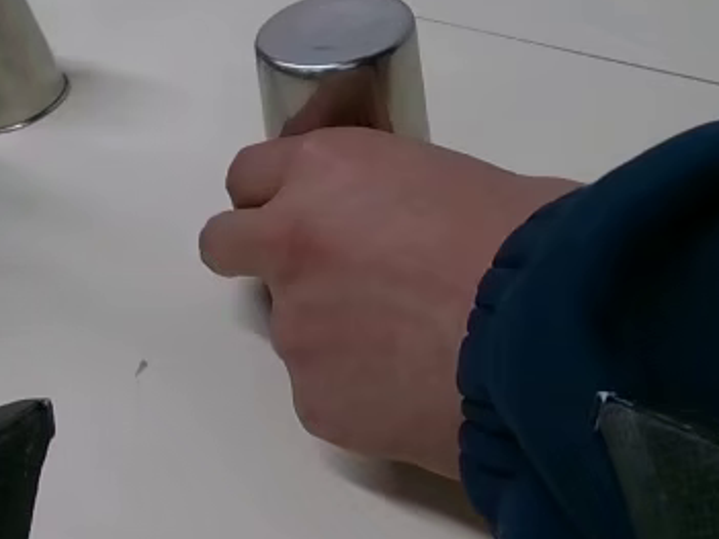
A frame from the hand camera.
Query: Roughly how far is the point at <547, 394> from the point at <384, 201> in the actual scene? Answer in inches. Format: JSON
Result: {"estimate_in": 3.2}
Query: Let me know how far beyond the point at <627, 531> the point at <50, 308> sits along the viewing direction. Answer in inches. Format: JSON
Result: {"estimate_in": 6.6}
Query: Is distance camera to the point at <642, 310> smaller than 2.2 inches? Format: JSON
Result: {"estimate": false}
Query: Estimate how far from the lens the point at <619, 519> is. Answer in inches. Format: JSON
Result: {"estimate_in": 4.3}
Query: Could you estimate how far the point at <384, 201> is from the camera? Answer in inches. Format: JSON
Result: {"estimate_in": 7.6}
